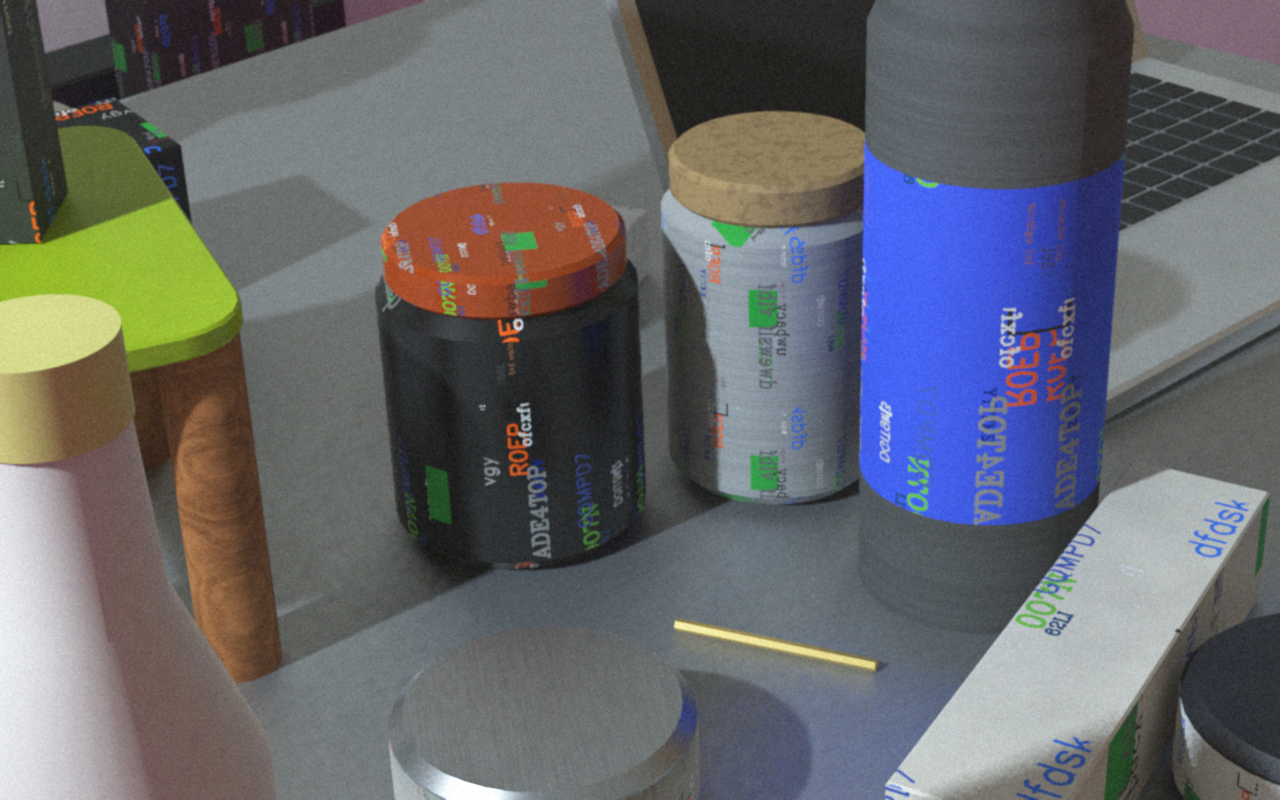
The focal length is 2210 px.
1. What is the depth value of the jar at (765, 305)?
From the viewpoint of this photo, the jar at (765, 305) is 72.2cm away.
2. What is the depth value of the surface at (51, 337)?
From the viewpoint of this photo, the surface at (51, 337) is 37.2cm away.
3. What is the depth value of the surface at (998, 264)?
From the viewpoint of this photo, the surface at (998, 264) is 63.1cm away.
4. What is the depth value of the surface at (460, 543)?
From the viewpoint of this photo, the surface at (460, 543) is 72.6cm away.
